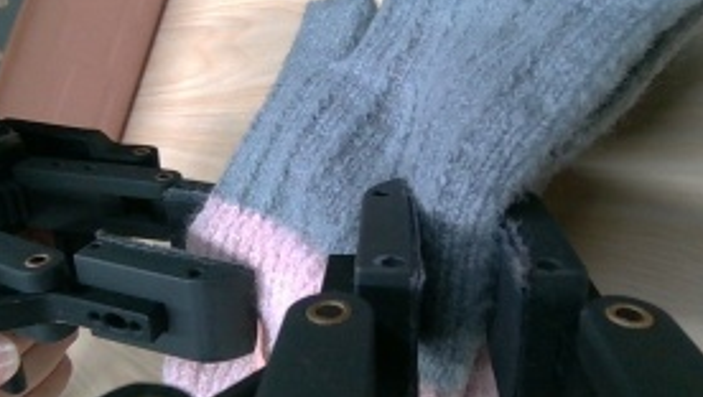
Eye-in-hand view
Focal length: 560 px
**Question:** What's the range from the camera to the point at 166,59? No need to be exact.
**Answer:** 14 in

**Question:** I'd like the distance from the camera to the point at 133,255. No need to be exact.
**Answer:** 5 in

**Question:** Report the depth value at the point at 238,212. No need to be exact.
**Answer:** 6 in

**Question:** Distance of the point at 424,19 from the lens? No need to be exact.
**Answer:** 5 in

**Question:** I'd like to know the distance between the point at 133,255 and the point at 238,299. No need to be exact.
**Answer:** 1 in

